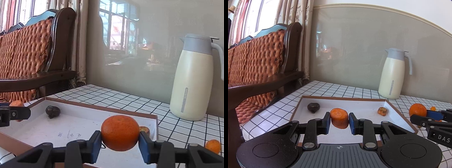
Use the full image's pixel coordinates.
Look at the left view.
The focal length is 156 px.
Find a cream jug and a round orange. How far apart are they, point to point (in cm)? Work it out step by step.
Cream jug: pixel (193, 79), depth ~ 42.4 cm
Round orange: pixel (120, 133), depth ~ 13.3 cm
Difference in the image plane ~ 23.5 cm
Depth difference = 42.4 - 13.3 = 29.1 cm
Distance = sqrt(difference in the image plane**2 + depth difference**2) = sqrt(23.5**2 + 29.1**2) = 37.4 cm
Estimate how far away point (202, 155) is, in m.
0.08
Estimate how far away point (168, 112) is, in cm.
51.7
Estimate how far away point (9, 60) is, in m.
0.93
